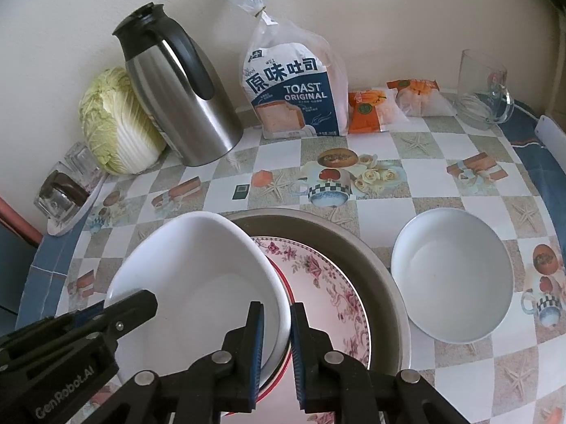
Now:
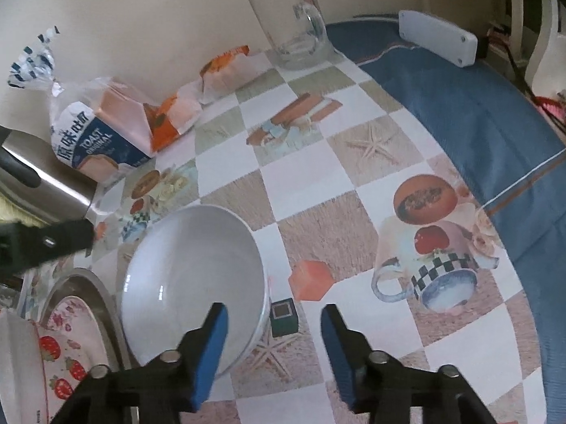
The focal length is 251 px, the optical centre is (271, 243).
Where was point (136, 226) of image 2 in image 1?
[330, 193]
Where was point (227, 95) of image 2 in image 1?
[417, 117]
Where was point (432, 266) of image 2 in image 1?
[544, 300]
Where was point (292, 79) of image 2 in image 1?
[470, 133]
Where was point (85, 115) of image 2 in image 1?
[315, 63]
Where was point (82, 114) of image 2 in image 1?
[311, 60]
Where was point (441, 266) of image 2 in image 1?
[548, 301]
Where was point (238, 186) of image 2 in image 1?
[446, 203]
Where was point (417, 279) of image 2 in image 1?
[538, 304]
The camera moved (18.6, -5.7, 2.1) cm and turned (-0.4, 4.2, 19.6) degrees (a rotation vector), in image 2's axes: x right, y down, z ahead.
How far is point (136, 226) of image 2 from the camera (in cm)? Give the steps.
Match in image 1: (330, 193)
Lens distortion: too large to triangulate
Depth by eye ≈ 26.6 cm
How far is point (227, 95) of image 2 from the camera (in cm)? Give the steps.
Match in image 1: (417, 117)
Lens distortion: too large to triangulate
Depth by eye ≈ 29.9 cm
